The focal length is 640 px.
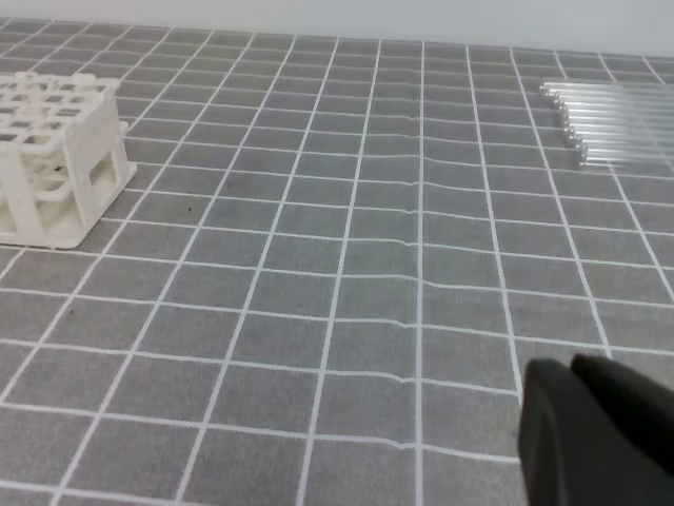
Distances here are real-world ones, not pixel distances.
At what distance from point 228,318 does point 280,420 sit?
0.242ft

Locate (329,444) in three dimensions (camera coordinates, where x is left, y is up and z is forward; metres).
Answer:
(-0.001, -0.073, 0.271)

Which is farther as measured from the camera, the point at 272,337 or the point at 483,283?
the point at 483,283

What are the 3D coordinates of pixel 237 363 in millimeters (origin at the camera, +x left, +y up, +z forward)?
(43, -45, 309)

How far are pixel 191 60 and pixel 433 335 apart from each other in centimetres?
44.7

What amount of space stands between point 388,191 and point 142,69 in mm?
319

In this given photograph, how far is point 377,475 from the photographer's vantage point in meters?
0.259

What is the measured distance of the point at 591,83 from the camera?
2.020 ft

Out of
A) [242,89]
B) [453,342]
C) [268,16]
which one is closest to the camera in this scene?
[453,342]

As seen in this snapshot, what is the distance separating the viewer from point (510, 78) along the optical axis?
2.039 feet

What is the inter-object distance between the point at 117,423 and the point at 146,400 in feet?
0.054

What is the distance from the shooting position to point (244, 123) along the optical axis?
0.529m

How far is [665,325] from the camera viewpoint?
0.336m

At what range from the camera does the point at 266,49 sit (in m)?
0.680

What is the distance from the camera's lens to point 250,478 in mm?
258

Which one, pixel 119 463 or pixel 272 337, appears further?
pixel 272 337

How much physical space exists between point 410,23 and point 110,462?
1.909 ft

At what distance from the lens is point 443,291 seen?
355 millimetres

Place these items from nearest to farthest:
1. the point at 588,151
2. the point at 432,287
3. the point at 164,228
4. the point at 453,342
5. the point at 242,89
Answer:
the point at 453,342 → the point at 432,287 → the point at 164,228 → the point at 588,151 → the point at 242,89

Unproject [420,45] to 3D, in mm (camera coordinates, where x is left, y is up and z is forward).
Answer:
(-102, 243, 697)

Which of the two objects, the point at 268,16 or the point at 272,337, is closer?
the point at 272,337

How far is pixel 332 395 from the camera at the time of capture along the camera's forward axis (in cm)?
29.3

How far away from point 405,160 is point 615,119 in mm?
201
